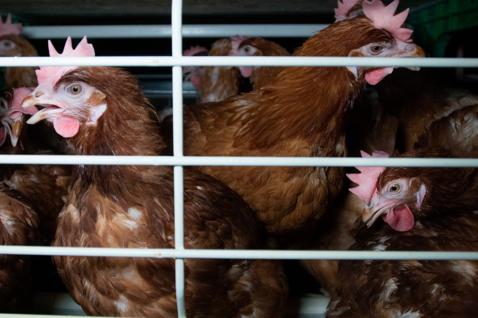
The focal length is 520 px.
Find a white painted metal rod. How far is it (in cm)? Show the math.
Location: (167, 30)
Edge pixels: (24, 32), (325, 27)
Apparent size = √((325 − 24)² + (32 − 27)²) = 301 px
Physical size ≈ 37.0 cm
Depth = focal length × physical size / apparent size = 520 × 37.0 / 301 = 63.9 cm
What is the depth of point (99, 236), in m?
0.369
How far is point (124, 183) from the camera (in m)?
0.378
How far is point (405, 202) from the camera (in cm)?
43.4
